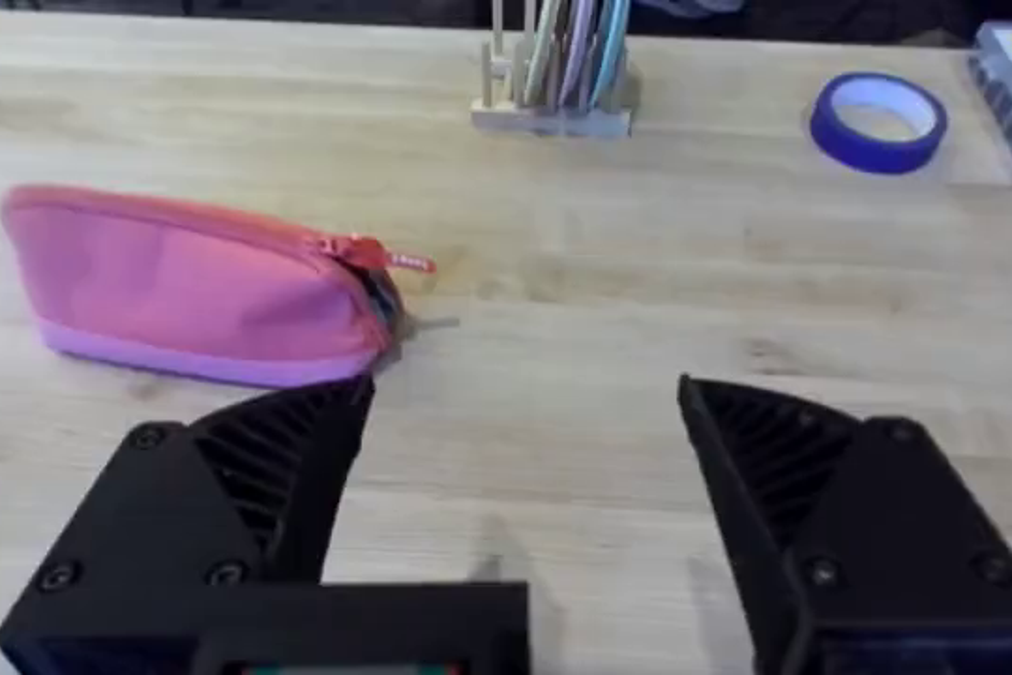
**Question:** Let me know the length of the bag at pixel (x=193, y=291).
**Answer:** 22.3 centimeters.

**Question:** gripper aperture needed for the bag at pixel (x=193, y=291)?
**Answer:** 10.3 centimeters.

**Question:** what is distance of the bag at pixel (x=193, y=291) to the camera
**Answer:** 38.4 centimeters.

